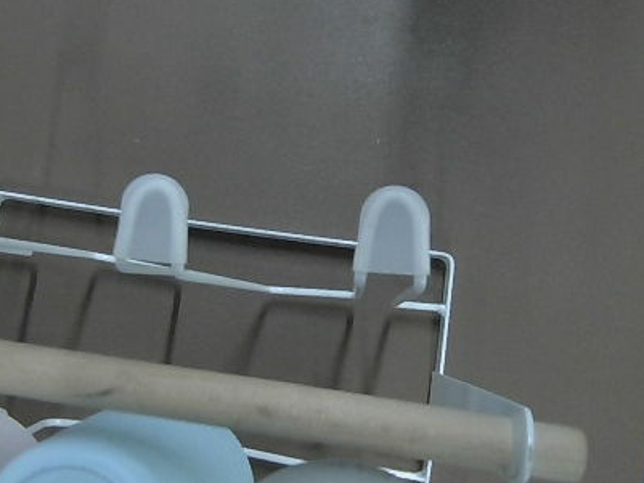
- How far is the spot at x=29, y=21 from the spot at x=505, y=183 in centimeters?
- 25.5cm
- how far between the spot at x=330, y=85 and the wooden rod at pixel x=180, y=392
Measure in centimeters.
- 22.7cm
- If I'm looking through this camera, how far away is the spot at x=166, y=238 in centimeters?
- 20.6cm
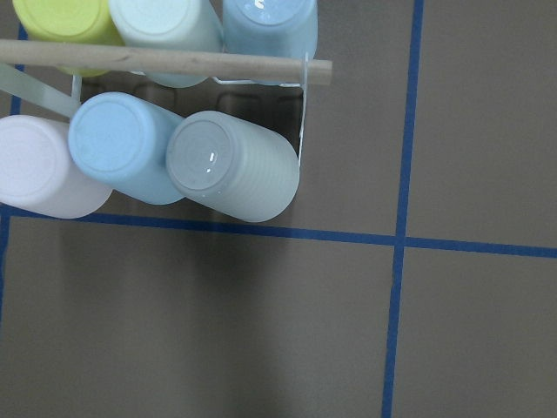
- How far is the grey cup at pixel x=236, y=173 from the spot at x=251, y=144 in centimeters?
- 2.1cm
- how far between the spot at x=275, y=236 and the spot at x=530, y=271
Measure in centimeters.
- 25.3cm
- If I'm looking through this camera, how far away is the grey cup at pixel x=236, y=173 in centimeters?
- 24.1cm
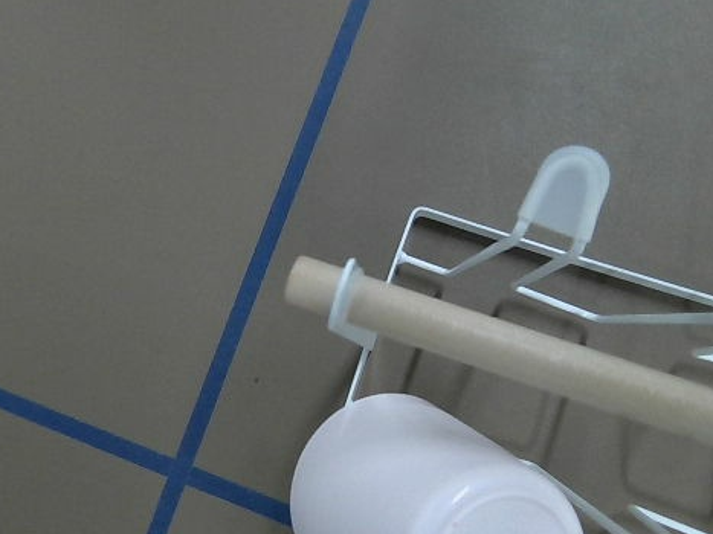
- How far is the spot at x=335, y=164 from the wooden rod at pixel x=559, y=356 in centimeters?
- 21.6cm
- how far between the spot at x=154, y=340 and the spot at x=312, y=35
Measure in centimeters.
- 18.2cm
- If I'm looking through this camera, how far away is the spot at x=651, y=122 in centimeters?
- 35.8cm
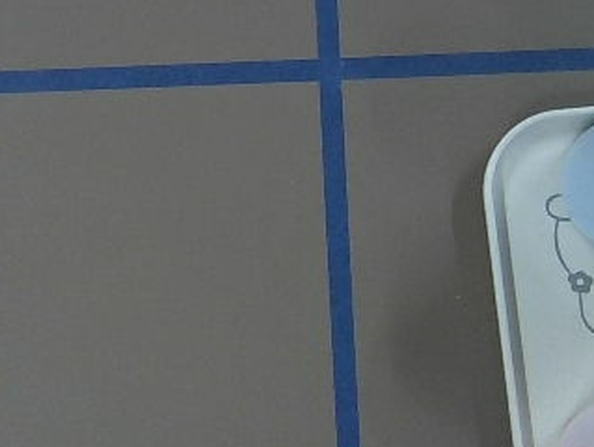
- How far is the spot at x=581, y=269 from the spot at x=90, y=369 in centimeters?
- 21.6cm
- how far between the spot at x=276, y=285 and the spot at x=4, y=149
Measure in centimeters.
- 13.2cm
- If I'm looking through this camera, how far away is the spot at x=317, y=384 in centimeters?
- 37.7cm
